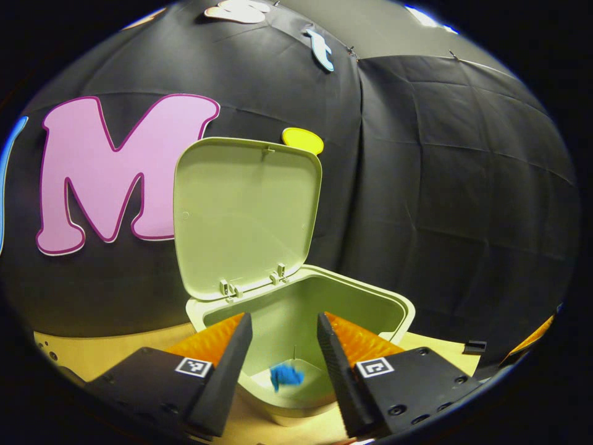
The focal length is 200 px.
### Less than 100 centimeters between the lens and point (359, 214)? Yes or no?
yes

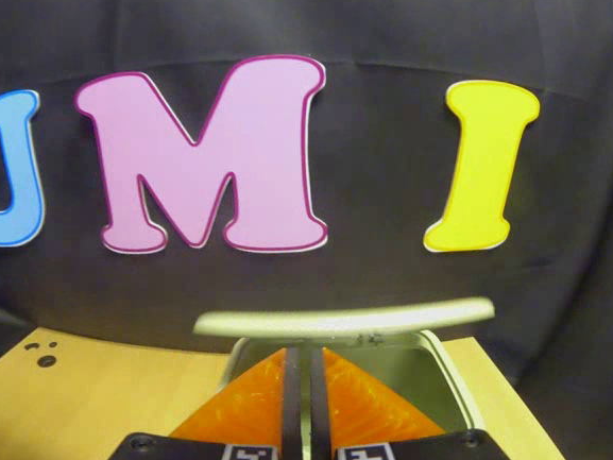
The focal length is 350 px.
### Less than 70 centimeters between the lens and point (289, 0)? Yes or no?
yes

